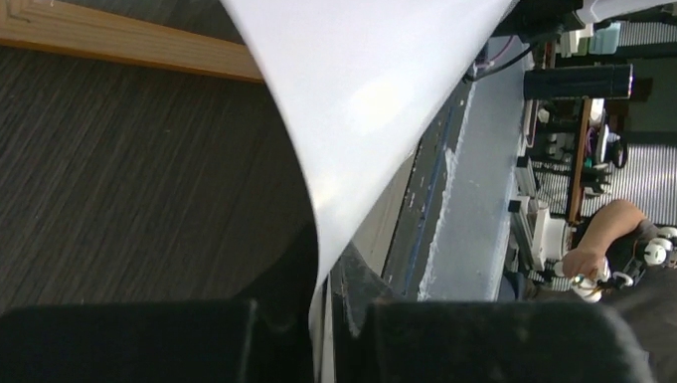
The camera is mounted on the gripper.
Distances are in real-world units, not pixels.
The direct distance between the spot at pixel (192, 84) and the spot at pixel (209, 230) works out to 8.6 centimetres.
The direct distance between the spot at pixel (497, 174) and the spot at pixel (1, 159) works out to 81.9 centimetres.
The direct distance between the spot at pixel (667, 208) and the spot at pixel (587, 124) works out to 173.5 centimetres.
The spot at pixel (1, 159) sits 16.6 centimetres from the camera.
